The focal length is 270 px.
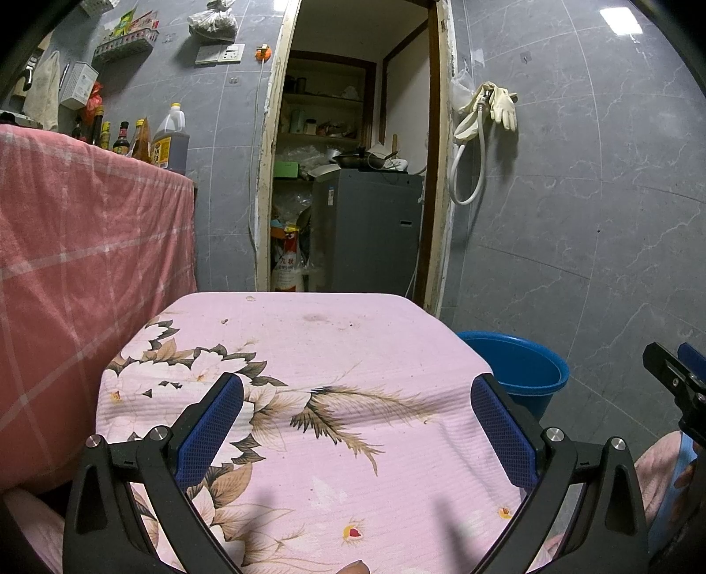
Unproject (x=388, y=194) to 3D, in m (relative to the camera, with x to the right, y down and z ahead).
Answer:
(0.175, -0.540, 1.340)

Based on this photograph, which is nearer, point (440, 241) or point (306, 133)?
point (440, 241)

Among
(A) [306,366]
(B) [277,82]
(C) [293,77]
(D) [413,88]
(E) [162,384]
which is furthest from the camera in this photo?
(C) [293,77]

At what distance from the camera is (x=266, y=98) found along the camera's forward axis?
697 mm

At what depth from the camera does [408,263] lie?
1.50 meters

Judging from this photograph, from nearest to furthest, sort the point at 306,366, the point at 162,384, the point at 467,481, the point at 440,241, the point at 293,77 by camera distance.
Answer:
the point at 467,481, the point at 162,384, the point at 306,366, the point at 440,241, the point at 293,77

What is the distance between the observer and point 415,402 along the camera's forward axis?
23.2 cm

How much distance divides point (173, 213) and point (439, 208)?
969 mm

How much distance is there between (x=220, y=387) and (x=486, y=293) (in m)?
1.09

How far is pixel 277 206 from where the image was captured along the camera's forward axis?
76.45 inches

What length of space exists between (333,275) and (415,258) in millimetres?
488

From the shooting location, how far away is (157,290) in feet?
1.41

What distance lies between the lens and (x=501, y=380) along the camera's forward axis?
57.0 cm

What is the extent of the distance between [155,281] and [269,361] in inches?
13.53

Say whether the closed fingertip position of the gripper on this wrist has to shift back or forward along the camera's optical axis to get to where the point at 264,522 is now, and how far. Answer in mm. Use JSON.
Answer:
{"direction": "back", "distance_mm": 18}

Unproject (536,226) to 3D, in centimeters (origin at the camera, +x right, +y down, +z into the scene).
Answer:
(61.2, -23.9, 74.1)

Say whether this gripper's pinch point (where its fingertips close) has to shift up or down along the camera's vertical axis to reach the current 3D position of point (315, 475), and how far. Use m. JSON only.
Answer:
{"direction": "down", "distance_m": 0.087}

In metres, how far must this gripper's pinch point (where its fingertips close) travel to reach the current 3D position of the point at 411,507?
0.11

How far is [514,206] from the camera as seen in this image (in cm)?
82.6

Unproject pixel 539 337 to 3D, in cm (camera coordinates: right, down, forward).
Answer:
(62.2, 13.5, 74.9)

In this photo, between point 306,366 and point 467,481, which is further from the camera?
point 306,366

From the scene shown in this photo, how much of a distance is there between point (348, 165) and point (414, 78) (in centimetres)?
83.7

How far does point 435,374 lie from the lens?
0.886 ft

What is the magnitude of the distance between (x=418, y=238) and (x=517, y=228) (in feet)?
2.29

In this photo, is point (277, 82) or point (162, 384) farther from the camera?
point (277, 82)

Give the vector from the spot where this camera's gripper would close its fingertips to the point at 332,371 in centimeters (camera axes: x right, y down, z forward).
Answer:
(-2.1, 3.9, 13.3)

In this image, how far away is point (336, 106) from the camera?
1.89 metres
